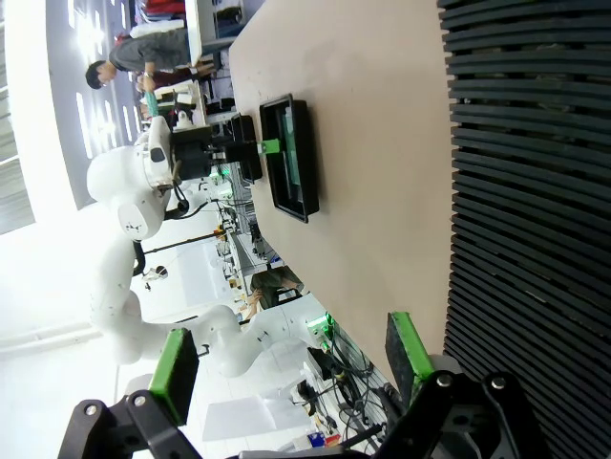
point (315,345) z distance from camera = 1.09 m
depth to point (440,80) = 0.23 m
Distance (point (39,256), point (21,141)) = 1.44 m
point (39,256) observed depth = 3.37 m
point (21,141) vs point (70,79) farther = point (70,79)
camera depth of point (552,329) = 0.17 m
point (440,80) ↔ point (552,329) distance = 0.19 m
